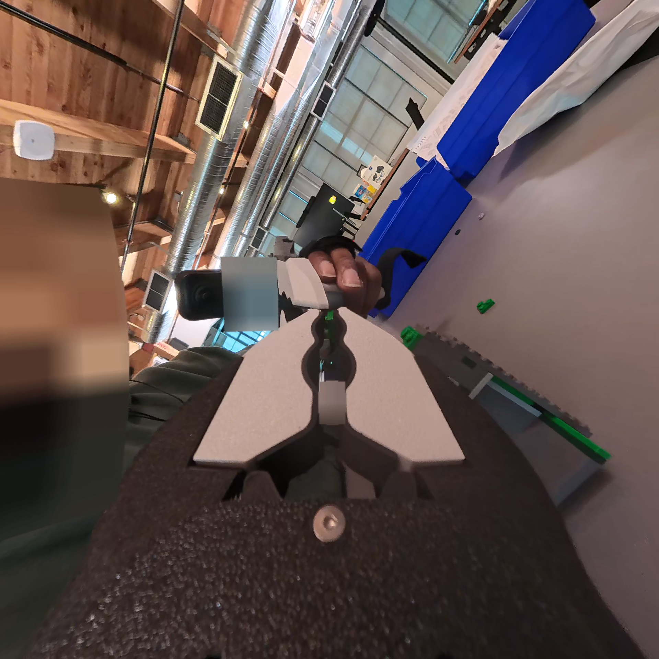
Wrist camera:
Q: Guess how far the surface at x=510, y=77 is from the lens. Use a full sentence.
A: From the lens, the surface at x=510, y=77 is about 482 millimetres away.
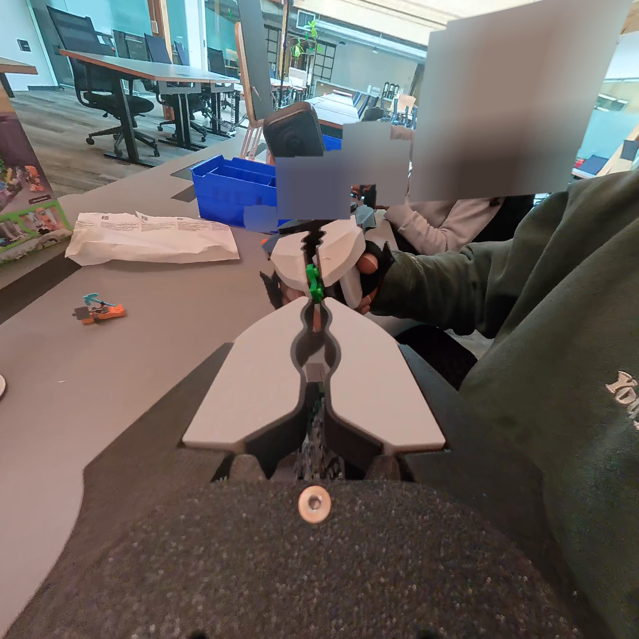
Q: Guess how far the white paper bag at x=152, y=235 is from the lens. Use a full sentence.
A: From the lens, the white paper bag at x=152, y=235 is about 491 millimetres away.
